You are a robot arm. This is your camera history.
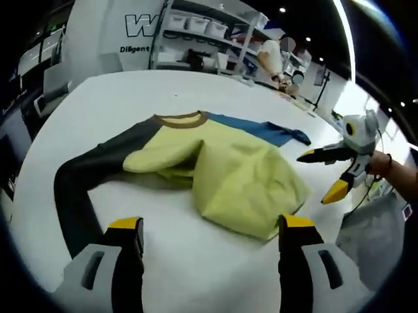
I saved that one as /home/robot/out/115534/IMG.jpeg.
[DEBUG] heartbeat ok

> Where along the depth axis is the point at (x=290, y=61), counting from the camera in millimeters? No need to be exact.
2949 mm
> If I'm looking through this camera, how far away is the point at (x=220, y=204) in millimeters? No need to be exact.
164 mm
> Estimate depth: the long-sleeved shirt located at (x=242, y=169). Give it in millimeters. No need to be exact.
232 mm
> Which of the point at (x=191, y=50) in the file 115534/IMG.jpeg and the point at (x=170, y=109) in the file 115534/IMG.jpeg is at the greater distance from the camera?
the point at (x=191, y=50) in the file 115534/IMG.jpeg
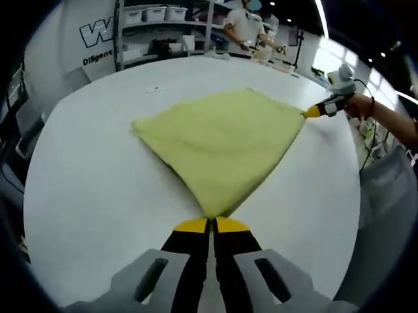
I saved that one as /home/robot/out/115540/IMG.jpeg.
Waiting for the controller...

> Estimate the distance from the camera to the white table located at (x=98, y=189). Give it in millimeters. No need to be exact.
134 mm
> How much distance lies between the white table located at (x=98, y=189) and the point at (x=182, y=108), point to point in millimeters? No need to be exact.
211 mm
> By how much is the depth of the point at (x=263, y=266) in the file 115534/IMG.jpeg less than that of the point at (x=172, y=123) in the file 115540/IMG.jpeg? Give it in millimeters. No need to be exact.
106 mm
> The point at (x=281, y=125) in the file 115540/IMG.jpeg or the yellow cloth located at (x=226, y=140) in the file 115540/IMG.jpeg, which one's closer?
the yellow cloth located at (x=226, y=140) in the file 115540/IMG.jpeg
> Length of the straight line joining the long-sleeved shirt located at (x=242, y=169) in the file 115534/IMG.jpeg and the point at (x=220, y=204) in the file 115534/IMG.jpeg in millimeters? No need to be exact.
87 mm
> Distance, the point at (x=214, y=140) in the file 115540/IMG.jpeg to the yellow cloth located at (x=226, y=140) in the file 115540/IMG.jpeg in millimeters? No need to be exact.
18 mm
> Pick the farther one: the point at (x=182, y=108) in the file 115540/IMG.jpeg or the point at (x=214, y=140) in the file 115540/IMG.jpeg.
the point at (x=182, y=108) in the file 115540/IMG.jpeg
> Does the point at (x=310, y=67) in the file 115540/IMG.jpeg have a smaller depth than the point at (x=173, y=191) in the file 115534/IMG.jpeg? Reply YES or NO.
NO
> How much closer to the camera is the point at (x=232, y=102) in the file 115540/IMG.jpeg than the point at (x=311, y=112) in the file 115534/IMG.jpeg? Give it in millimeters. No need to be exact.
942 mm
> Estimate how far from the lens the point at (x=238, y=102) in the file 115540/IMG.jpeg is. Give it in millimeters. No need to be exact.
307 mm
